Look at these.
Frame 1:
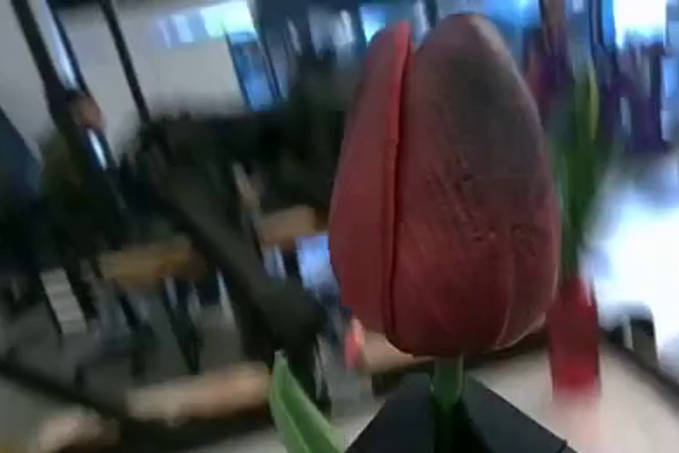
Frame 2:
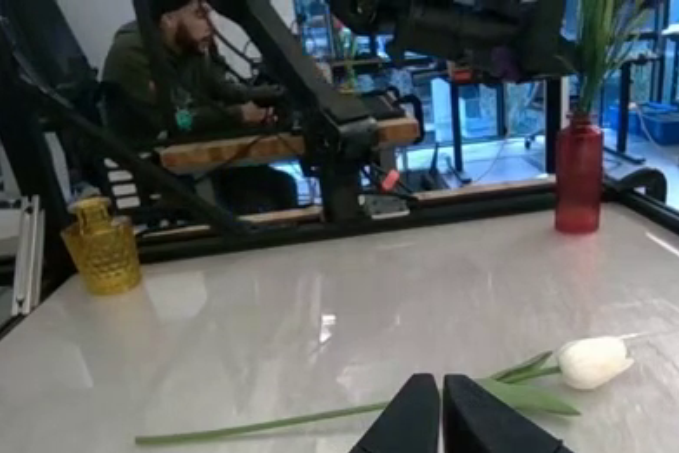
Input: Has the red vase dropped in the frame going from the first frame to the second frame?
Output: no
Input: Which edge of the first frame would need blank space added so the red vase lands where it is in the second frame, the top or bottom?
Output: bottom
